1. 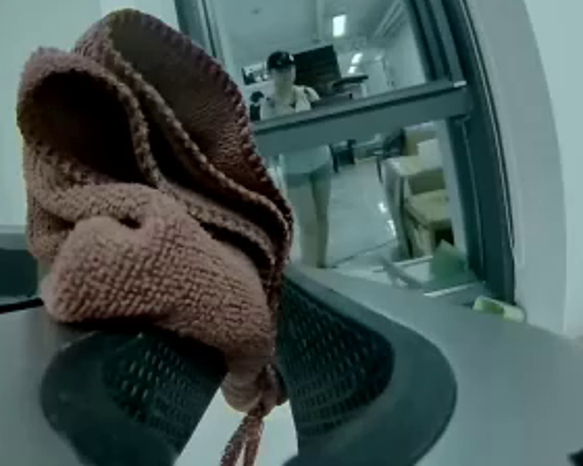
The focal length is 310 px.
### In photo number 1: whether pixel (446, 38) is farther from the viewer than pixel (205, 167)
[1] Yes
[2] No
[1]

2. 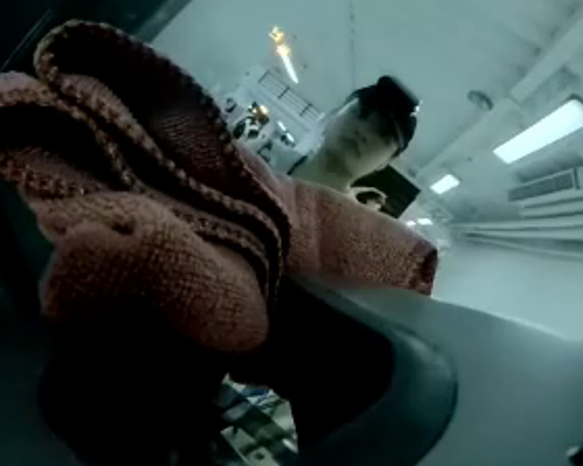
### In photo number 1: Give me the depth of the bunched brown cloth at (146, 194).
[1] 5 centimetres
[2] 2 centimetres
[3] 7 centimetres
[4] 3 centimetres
[3]

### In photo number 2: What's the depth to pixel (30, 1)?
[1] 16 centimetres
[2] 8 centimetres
[1]

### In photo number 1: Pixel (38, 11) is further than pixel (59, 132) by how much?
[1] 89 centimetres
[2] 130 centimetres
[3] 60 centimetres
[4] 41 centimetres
[3]

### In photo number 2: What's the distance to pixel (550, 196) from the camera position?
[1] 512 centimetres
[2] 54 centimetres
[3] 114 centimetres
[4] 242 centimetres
[4]

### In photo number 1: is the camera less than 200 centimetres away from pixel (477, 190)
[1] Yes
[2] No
[1]

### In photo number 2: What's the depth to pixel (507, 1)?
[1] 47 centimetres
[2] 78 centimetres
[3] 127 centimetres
[3]

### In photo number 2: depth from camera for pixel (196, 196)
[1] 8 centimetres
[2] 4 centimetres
[1]

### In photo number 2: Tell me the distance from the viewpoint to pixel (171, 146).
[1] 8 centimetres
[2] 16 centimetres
[1]

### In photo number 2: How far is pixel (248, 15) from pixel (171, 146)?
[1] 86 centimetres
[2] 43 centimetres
[2]

